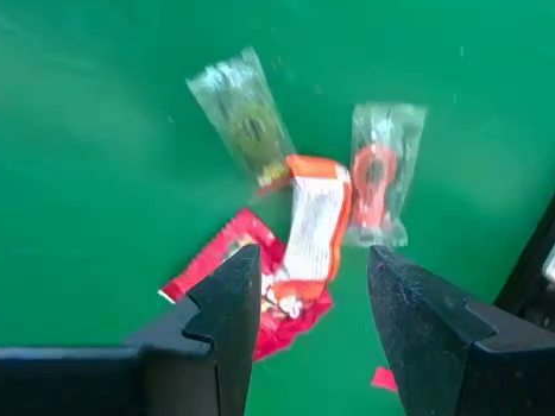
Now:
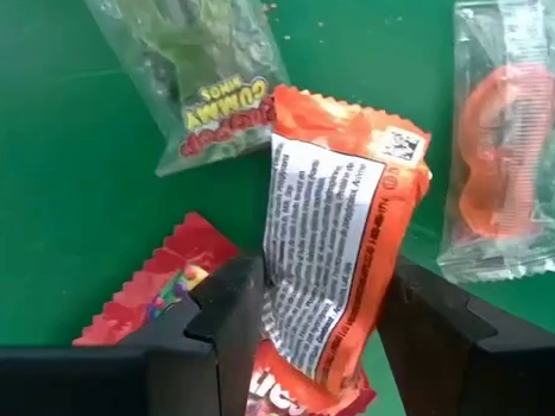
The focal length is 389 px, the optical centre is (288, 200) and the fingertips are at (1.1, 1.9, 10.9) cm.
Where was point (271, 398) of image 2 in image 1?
[281, 306]
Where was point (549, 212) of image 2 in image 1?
[396, 215]
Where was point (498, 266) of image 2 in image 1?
[370, 241]
